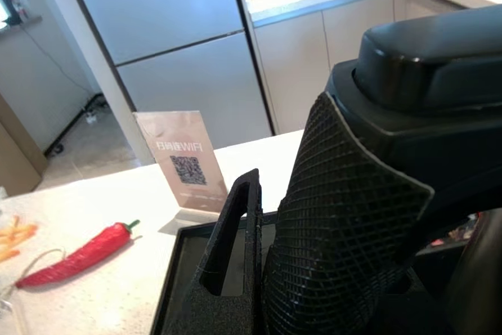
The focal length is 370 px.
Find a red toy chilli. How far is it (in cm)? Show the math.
Location: (111, 239)
Edge pixels: (33, 286), (131, 228)
Apparent span = √((131 - 33)² + (286 - 228)²) = 114 px
True span ≈ 14.4 cm
Distance = focal length × true span / apparent span = 370 × 14.4 / 114 = 46.7 cm
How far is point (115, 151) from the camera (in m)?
2.799
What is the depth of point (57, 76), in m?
3.424
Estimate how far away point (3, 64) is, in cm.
278.4
